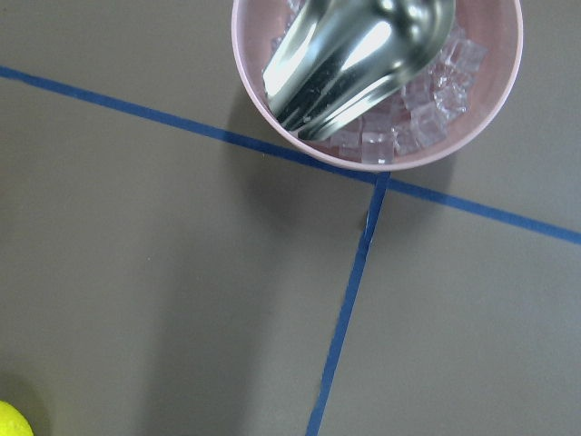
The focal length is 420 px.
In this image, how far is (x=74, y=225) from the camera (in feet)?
1.225

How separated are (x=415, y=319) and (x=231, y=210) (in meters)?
0.187

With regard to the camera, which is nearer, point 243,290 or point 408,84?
point 408,84

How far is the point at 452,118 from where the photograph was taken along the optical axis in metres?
0.326

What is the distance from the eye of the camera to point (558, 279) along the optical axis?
0.366 metres

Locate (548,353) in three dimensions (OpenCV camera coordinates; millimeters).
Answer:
(222, 119, 362)

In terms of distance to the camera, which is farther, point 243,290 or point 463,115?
point 243,290

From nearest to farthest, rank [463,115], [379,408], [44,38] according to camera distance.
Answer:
[463,115] < [379,408] < [44,38]

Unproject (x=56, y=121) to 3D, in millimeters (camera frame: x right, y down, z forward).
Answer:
(-213, -87, 381)

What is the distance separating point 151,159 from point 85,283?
0.406ft

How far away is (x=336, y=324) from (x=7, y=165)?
32.7 cm

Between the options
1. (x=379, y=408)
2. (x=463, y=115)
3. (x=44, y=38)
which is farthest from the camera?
(x=44, y=38)

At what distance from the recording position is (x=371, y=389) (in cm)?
36.1

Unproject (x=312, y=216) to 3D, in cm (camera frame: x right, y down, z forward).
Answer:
(1.9, 0.0, 37.2)

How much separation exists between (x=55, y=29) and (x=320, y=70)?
0.261m

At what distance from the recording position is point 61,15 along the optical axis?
1.276 feet

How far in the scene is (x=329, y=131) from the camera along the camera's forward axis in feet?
1.038

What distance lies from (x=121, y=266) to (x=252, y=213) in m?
0.125

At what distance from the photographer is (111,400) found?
1.189 feet

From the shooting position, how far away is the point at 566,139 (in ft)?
1.233

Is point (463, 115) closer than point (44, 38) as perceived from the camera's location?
Yes

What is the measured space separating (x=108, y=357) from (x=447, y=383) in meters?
0.294

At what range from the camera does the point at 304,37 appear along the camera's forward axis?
0.308 m
